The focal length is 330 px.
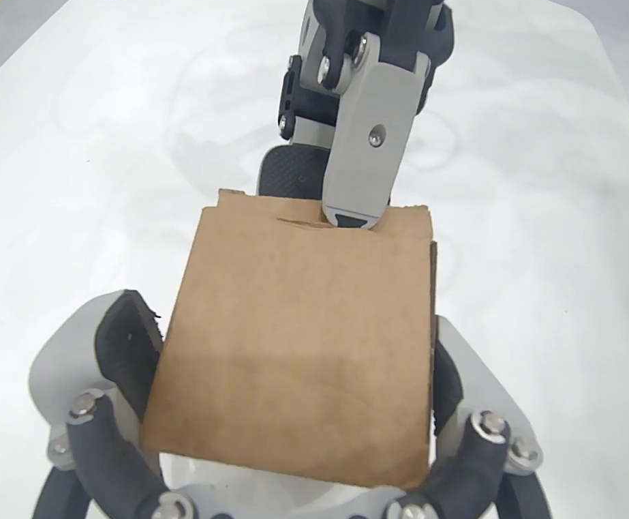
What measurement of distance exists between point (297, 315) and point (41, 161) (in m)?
0.239

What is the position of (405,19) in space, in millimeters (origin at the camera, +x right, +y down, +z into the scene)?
(25, -67, 98)

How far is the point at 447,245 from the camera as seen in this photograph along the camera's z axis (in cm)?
23.2

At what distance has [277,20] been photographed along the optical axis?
0.342m

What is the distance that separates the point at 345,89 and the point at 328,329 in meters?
0.078

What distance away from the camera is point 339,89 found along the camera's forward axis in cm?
11.4

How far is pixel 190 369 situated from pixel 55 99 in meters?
0.285

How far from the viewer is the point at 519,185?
27.2 cm

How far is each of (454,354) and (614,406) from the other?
0.566ft

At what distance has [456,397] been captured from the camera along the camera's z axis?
9.0 centimetres

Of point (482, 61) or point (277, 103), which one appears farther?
point (482, 61)

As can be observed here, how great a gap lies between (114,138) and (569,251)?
0.345 metres

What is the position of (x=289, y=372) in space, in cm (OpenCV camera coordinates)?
(-0.7, 3.4, 9.5)

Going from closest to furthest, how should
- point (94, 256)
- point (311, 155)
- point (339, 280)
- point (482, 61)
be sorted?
point (339, 280)
point (311, 155)
point (94, 256)
point (482, 61)

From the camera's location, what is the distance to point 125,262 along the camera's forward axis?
0.192m

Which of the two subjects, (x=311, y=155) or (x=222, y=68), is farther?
(x=222, y=68)

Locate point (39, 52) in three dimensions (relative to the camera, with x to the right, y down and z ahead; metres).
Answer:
(-0.245, -0.187, 0.281)

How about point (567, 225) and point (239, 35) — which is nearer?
point (567, 225)

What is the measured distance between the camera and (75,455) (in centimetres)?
6.1

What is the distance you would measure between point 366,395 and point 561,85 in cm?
41.7

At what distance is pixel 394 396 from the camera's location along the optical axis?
9.4 cm

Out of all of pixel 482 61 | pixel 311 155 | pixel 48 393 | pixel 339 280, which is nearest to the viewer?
pixel 48 393

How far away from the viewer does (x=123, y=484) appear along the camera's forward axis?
0.184 ft
